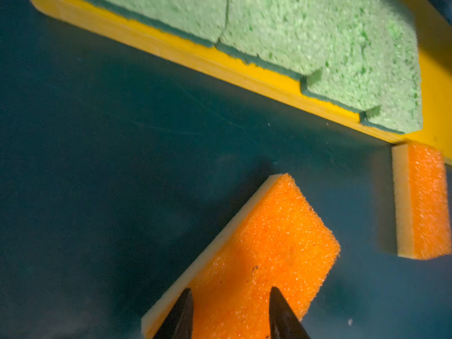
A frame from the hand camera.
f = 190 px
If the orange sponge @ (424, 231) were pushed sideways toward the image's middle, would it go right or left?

left

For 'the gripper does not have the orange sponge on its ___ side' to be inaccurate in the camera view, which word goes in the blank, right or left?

right

